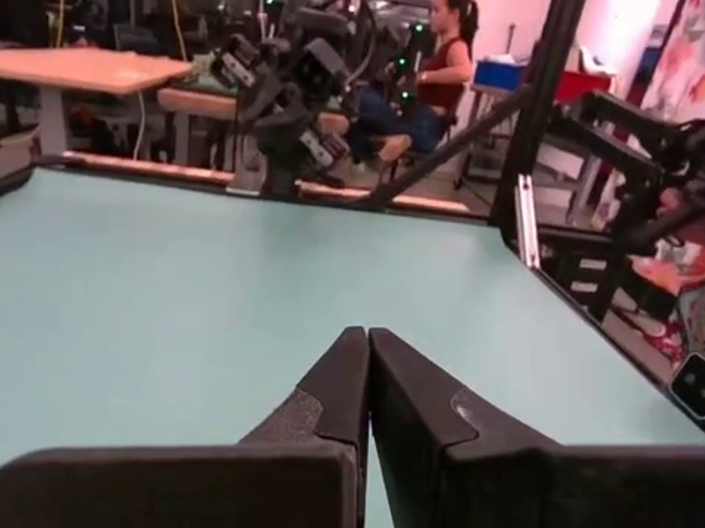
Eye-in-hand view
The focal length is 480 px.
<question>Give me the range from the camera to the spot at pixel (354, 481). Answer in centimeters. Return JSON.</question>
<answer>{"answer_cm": 3.6}</answer>
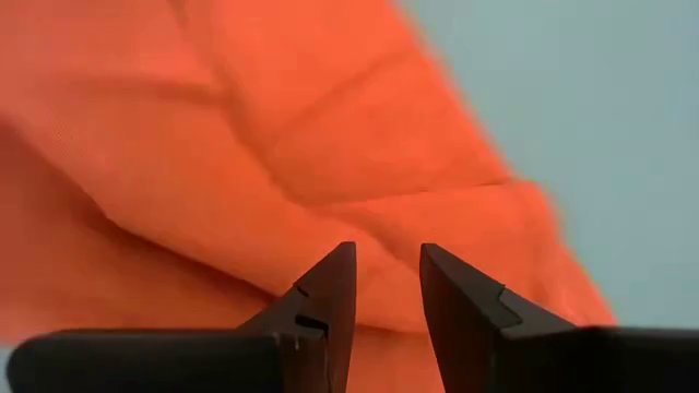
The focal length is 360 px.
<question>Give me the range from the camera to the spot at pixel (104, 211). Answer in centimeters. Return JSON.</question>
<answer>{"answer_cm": 16.0}</answer>
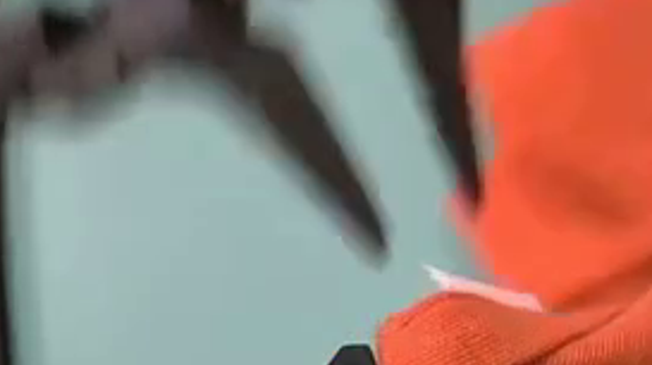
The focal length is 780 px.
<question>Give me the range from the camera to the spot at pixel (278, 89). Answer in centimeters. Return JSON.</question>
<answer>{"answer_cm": 18.7}</answer>
